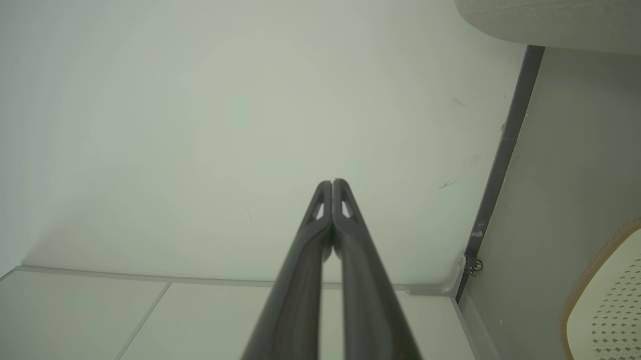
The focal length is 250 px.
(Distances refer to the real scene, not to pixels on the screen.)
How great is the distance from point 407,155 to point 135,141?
0.880m

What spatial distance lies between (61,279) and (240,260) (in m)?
0.864

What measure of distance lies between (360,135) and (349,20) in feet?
0.970

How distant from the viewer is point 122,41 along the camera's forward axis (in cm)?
64.3

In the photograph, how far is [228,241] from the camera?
39.52 inches

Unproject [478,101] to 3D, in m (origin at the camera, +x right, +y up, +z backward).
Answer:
(0.448, 0.273, -0.690)

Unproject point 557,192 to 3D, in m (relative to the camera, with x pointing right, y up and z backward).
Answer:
(0.593, 0.015, -0.599)

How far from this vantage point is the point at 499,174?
79.2 centimetres

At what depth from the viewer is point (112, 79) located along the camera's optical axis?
0.698m

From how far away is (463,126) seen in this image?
2.391 ft

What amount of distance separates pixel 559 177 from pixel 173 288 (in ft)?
4.575

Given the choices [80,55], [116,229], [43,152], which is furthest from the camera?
[116,229]

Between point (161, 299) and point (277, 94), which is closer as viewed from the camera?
point (277, 94)

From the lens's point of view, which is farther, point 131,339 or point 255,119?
point 131,339

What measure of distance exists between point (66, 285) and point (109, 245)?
0.932 ft

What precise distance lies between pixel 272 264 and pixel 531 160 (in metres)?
0.962

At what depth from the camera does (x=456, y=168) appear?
0.800 meters

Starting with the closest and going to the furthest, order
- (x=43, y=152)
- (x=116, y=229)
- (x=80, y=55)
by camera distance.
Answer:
(x=80, y=55) < (x=43, y=152) < (x=116, y=229)

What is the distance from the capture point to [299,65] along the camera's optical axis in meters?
0.663

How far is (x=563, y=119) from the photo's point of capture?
0.573 meters

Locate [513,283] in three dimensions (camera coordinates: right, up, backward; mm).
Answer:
(609, -270, -762)

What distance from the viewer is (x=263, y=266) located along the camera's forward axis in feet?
3.495
